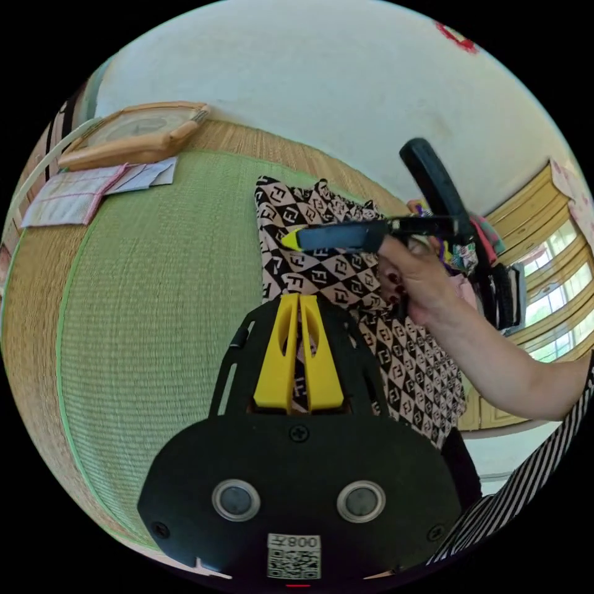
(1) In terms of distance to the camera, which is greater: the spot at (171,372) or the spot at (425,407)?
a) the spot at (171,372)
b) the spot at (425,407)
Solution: b
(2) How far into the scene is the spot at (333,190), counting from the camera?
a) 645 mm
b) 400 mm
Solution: b
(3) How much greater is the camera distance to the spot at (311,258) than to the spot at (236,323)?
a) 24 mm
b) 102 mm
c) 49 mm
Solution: c
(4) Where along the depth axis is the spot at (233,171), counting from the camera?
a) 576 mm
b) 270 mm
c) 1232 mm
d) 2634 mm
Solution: b
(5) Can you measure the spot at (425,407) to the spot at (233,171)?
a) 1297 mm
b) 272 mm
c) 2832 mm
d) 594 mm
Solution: d
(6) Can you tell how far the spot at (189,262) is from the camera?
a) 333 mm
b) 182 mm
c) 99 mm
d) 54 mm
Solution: b
